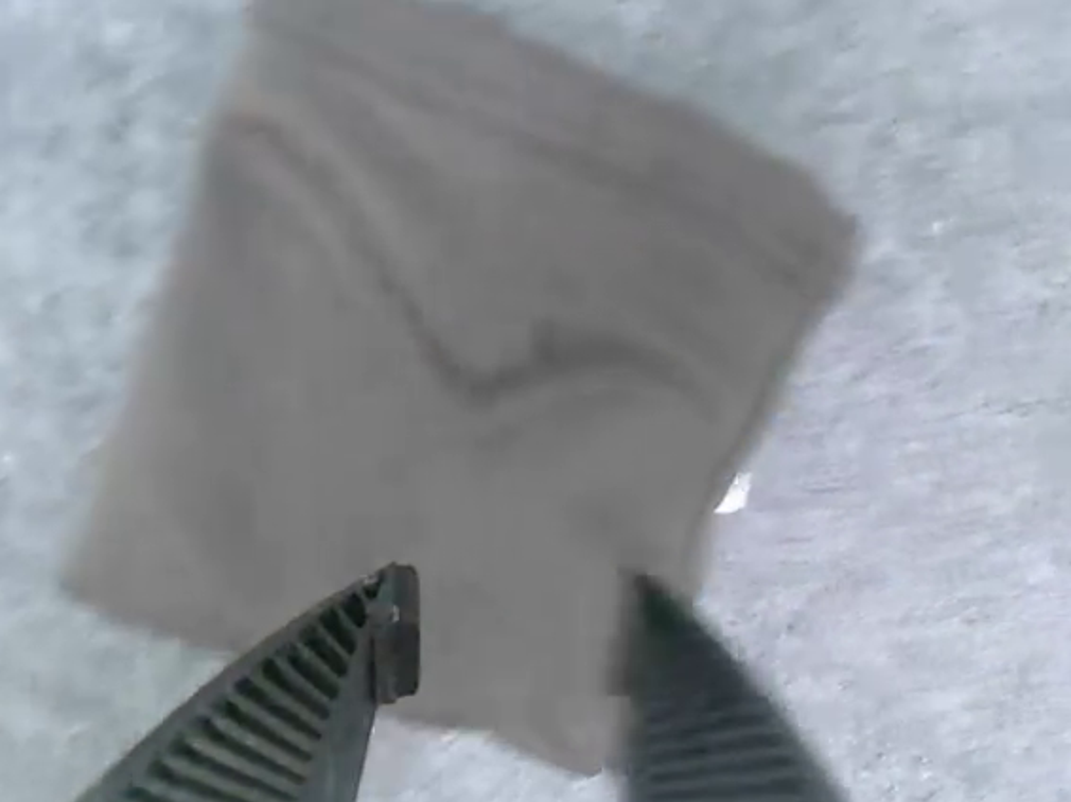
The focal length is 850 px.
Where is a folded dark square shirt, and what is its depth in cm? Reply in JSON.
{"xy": [485, 341], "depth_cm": 26.1}
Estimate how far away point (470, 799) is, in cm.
28.6
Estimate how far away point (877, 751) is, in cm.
31.8
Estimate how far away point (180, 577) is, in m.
0.25
